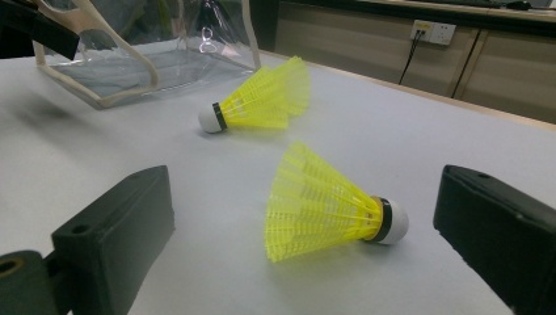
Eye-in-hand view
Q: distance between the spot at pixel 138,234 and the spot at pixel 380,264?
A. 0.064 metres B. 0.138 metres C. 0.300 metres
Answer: B.
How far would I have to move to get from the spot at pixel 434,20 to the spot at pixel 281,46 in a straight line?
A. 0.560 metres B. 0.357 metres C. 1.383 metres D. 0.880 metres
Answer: D.
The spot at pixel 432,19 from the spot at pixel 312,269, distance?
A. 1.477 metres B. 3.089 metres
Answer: A.
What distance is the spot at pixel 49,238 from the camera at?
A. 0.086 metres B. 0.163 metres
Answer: B.
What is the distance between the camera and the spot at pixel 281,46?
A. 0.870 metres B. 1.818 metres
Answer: B.
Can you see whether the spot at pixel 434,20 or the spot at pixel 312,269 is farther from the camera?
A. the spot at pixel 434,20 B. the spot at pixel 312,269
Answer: A.
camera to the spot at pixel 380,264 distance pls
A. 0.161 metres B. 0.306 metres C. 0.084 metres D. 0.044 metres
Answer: A.
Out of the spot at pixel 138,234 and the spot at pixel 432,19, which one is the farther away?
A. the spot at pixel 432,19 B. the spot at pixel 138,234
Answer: A.
